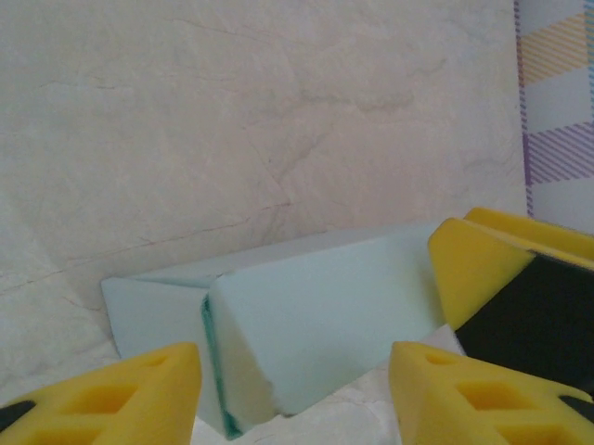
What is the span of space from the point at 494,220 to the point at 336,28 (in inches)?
7.92

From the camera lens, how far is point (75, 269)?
0.542ft

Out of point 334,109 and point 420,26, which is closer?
point 334,109

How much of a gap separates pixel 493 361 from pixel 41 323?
17.6 cm

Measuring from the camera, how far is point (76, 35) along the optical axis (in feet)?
0.561

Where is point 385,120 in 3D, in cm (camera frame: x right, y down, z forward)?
(8.5, -9.3, 32.9)

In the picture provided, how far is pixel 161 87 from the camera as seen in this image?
0.644ft

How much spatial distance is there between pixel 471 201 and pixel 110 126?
0.399 meters

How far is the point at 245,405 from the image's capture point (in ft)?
0.345

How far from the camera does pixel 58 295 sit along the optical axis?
0.525 ft

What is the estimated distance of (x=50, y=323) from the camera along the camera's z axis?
158 millimetres

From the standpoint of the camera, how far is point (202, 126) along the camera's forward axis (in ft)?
0.692

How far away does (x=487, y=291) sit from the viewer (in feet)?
0.367

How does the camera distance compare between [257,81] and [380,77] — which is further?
[380,77]

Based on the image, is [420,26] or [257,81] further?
[420,26]

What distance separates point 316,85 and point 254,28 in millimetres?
61

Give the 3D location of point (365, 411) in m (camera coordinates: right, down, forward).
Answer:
(0.058, 0.148, 0.286)

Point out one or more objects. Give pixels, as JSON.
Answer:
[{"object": "paper box", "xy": [325, 311]}]
